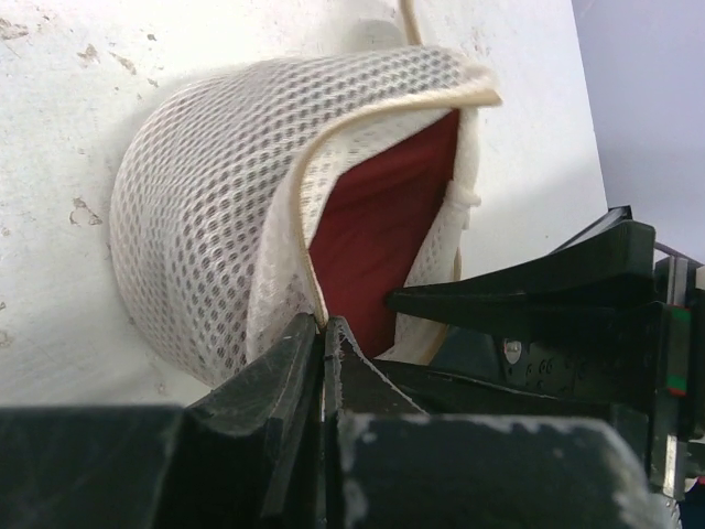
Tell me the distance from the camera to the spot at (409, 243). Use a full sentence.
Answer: By my estimate, the spot at (409, 243) is 25 cm from the camera.
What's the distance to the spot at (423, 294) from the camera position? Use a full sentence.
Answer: Along the camera's viewing axis, the spot at (423, 294) is 23 cm out.
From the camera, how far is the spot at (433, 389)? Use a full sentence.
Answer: The spot at (433, 389) lies at roughly 20 cm from the camera.
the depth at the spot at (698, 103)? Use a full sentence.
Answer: In camera coordinates, the spot at (698, 103) has a depth of 59 cm.
